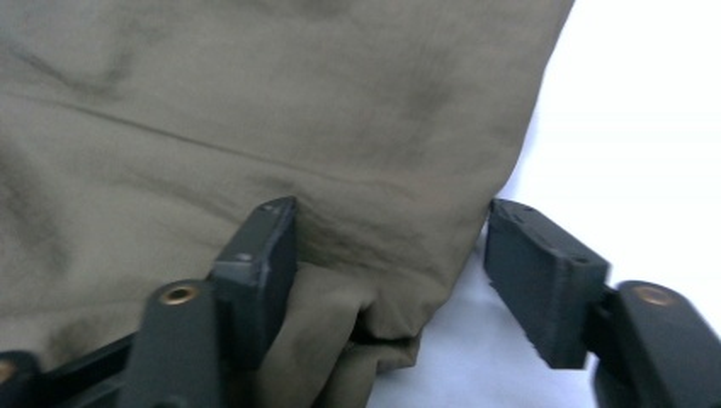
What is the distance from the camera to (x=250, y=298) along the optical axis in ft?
0.222

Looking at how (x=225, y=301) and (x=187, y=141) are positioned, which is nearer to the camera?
(x=225, y=301)

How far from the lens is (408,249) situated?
0.097 metres

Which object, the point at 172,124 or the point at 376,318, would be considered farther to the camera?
the point at 172,124

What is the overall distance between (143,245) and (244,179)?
0.041 m

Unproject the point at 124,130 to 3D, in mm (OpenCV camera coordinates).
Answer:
(-93, -29, 146)

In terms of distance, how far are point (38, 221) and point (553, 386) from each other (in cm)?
18.5

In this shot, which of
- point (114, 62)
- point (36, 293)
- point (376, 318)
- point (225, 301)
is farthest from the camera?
point (114, 62)

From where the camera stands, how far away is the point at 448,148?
0.106 metres

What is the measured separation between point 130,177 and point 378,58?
0.334 ft

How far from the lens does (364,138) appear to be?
11.8cm

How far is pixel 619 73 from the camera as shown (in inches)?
5.20

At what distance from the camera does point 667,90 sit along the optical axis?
0.128 metres

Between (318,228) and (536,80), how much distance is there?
0.080 meters

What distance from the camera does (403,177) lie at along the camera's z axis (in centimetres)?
10.9

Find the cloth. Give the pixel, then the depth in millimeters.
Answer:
(255, 128), 131 millimeters

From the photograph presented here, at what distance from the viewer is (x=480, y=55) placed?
119 millimetres

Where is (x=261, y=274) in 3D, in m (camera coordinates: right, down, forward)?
(-0.018, 0.013, 0.069)
